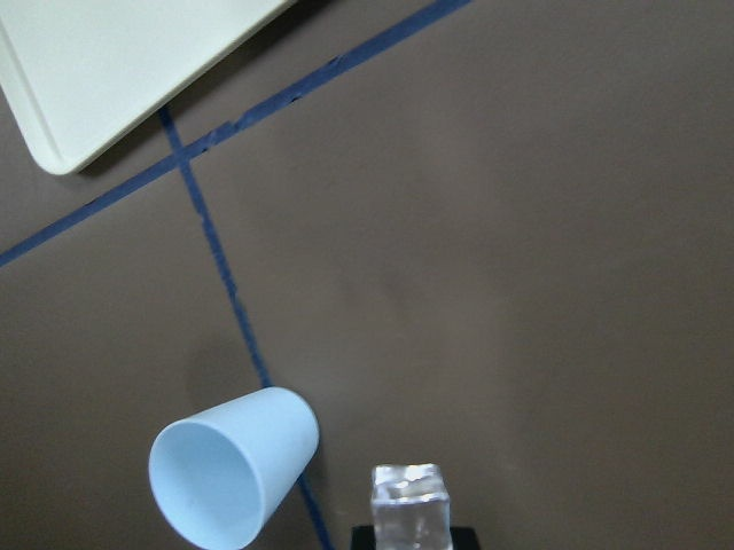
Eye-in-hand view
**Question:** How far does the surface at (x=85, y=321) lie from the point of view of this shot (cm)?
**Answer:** Approx. 42.3 centimetres.

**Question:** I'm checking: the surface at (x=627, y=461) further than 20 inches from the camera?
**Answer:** No.

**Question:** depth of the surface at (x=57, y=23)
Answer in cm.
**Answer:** Approx. 38.8 centimetres.

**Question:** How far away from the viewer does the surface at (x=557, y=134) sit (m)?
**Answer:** Approx. 0.270 metres.

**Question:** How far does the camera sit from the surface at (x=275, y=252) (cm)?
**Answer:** Approx. 34.5 centimetres.

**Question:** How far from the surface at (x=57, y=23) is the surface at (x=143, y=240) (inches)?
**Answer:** Approx. 6.8 inches.

